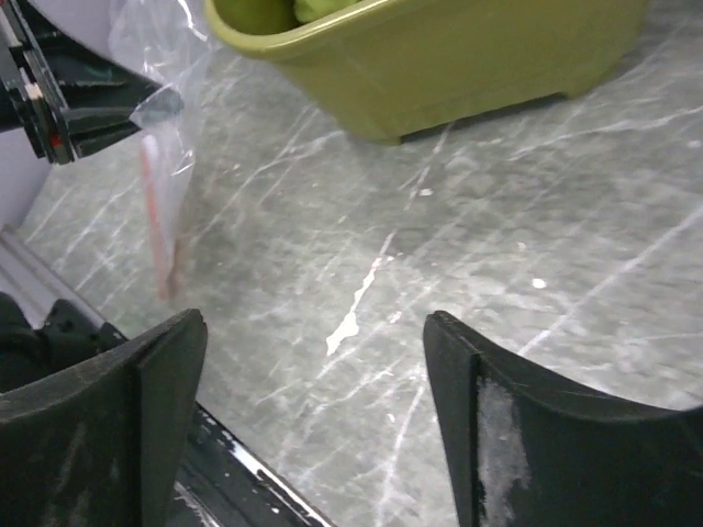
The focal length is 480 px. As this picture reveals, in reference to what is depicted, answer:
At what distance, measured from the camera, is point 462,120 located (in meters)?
0.388

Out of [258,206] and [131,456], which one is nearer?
[131,456]

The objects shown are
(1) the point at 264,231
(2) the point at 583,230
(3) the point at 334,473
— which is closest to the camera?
(2) the point at 583,230

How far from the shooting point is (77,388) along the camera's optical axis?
0.088 m

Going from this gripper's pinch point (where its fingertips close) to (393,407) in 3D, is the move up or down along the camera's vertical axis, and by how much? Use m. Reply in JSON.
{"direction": "down", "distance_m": 0.088}

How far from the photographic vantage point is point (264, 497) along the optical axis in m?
0.375

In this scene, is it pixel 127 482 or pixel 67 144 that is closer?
pixel 127 482

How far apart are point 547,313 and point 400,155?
0.567 ft

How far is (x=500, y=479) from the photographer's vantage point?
88 millimetres

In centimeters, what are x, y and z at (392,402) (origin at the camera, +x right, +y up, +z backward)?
(3.0, -10.3, -35.4)

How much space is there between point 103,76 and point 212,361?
0.823ft

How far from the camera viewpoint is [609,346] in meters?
0.305

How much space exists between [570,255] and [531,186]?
0.059 metres

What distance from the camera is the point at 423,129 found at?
0.372m

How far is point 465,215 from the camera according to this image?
0.366 metres

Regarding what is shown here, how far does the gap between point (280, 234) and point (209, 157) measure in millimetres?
139

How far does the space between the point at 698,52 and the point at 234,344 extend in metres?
0.414

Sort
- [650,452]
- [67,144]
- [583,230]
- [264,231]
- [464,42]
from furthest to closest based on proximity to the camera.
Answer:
[264,231] → [583,230] → [67,144] → [464,42] → [650,452]

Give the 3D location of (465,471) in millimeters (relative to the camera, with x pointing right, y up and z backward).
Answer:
(26, -48, -111)

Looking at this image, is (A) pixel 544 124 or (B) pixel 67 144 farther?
(A) pixel 544 124

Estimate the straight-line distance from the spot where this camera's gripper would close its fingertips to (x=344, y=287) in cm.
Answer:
24.6

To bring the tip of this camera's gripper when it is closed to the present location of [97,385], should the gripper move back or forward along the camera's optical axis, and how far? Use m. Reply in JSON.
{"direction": "back", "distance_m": 0.061}

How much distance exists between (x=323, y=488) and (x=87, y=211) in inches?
17.25

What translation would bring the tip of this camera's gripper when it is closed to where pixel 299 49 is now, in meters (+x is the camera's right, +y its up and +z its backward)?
(-0.017, 0.136, -0.111)

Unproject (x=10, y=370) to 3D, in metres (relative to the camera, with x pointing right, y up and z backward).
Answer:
(-0.282, -0.088, -0.379)

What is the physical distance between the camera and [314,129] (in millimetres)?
450

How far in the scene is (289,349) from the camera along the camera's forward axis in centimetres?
40.1
